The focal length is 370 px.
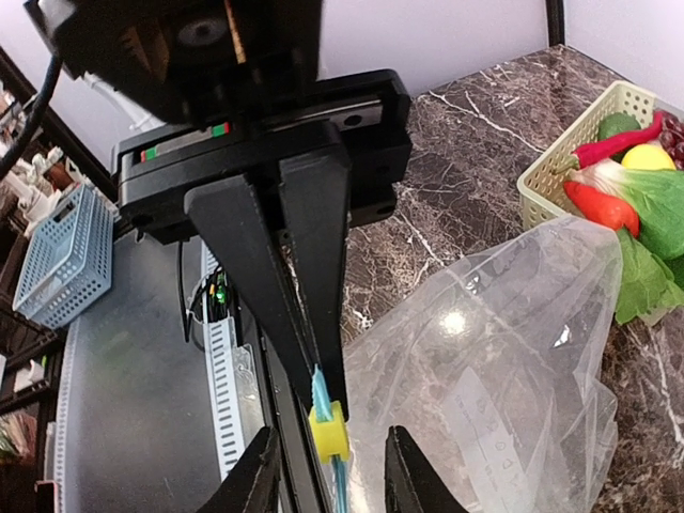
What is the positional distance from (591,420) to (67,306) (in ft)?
2.717

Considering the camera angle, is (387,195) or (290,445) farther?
(290,445)

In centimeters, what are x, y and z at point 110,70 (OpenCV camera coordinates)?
(-3.1, -2.7, 4.1)

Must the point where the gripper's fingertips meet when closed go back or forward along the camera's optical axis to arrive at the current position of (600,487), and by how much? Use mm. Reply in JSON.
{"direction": "forward", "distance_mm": 117}

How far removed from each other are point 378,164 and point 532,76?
0.638 metres

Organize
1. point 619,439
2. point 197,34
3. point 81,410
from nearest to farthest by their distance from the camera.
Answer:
point 197,34 < point 619,439 < point 81,410

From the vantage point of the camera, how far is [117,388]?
1.569 ft

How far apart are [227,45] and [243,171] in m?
0.052

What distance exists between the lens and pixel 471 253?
0.404 m

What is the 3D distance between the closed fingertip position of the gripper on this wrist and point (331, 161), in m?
0.078

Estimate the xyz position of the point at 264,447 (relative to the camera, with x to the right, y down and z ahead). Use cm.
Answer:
(-1.6, 4.6, 8.0)

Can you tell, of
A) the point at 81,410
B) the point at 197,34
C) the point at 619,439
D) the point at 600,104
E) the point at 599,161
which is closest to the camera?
the point at 197,34

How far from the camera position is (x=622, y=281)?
219mm

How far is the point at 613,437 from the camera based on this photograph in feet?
0.758

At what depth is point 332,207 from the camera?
9.7 cm

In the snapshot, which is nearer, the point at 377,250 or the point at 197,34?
the point at 197,34

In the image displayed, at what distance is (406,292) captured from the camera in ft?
1.341

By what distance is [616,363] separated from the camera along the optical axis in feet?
0.892

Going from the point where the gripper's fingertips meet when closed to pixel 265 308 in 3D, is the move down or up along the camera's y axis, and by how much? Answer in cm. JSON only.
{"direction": "up", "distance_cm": 3.8}

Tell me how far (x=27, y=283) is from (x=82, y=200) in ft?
0.746

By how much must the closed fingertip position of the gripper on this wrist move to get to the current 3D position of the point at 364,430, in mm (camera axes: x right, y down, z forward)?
(31, 113, 228)

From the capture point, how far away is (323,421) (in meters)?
0.087

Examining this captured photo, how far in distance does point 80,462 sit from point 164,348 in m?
0.249

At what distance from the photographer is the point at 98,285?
0.607 m

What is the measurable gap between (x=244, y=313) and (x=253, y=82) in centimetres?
43.9

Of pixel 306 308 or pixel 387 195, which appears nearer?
pixel 306 308

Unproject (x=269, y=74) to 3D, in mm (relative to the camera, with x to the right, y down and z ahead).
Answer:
(-11, -32, 58)
